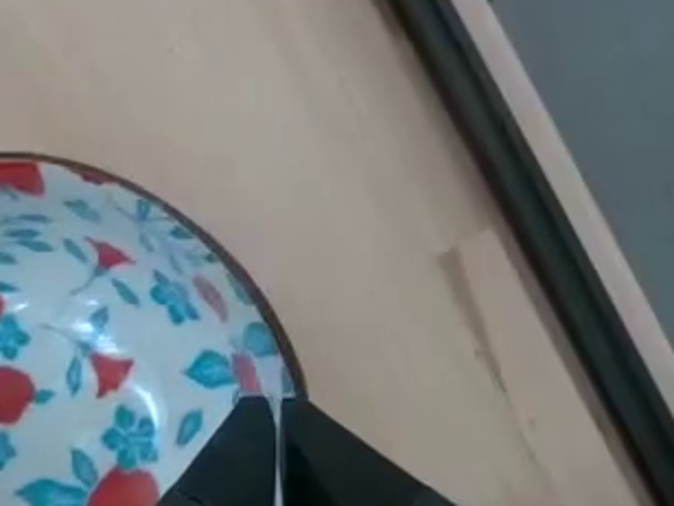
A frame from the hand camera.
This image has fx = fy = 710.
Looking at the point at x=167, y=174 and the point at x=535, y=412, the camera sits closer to the point at x=167, y=174.
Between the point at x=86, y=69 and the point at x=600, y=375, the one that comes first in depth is the point at x=86, y=69.
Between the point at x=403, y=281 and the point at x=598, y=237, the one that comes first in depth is the point at x=403, y=281.
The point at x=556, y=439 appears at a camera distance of 15.2 inches.
